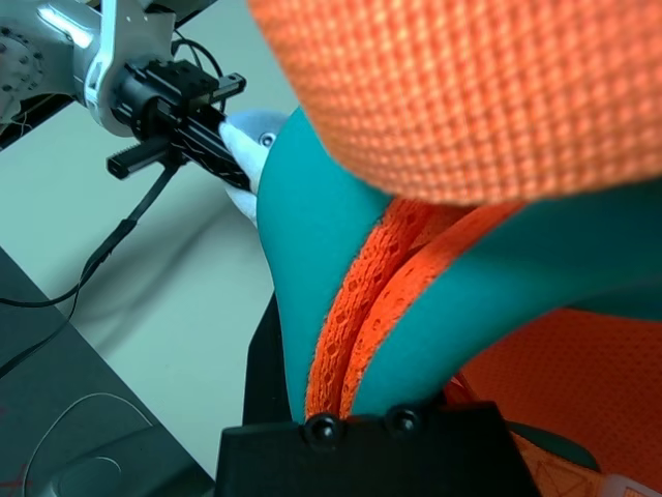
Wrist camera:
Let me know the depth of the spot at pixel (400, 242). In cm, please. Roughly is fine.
6 cm
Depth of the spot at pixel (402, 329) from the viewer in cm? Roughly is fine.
6 cm
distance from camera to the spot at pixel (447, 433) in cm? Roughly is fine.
7 cm
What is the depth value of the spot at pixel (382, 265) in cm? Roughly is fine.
7 cm
